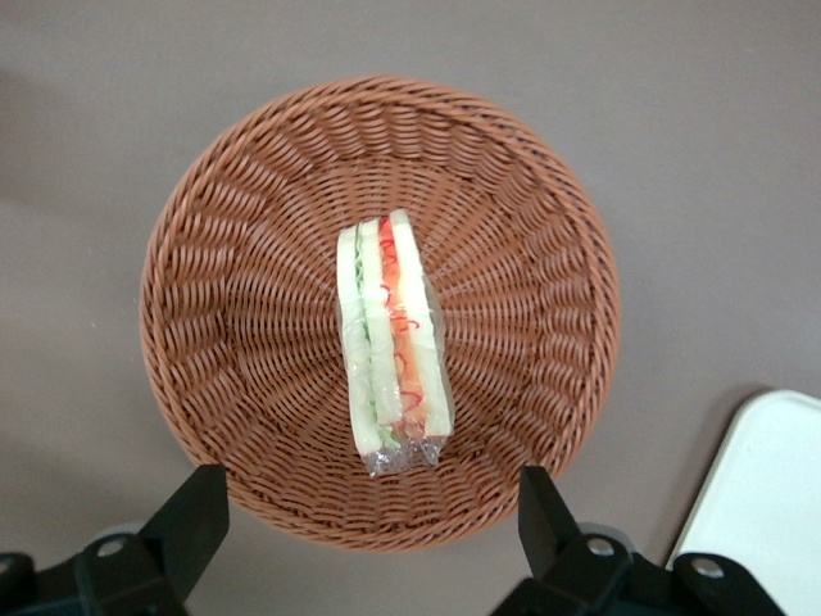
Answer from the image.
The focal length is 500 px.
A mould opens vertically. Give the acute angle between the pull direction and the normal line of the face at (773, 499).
0 degrees.

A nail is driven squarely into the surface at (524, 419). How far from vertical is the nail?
61 degrees.

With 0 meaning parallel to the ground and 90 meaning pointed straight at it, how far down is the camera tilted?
84 degrees.

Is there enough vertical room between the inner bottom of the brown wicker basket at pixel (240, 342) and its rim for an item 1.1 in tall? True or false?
True.

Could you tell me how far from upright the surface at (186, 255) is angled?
32 degrees.

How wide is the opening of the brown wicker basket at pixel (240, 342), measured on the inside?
10.8 in.

